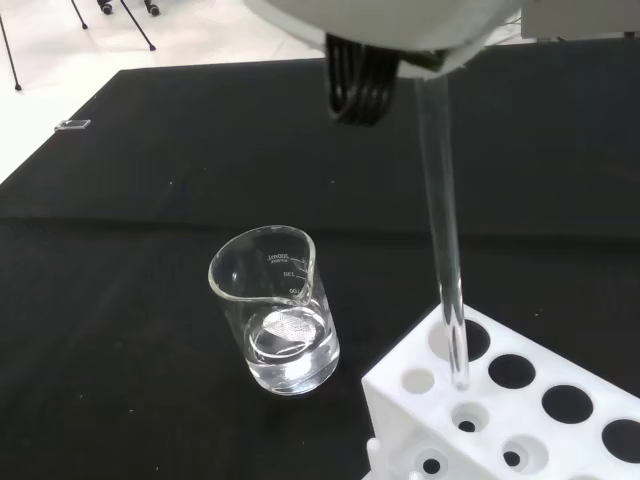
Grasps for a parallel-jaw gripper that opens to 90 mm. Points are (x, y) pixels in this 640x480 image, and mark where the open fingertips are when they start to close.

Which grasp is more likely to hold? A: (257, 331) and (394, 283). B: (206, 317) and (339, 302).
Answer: B

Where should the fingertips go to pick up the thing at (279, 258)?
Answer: [[207, 318], [338, 270]]

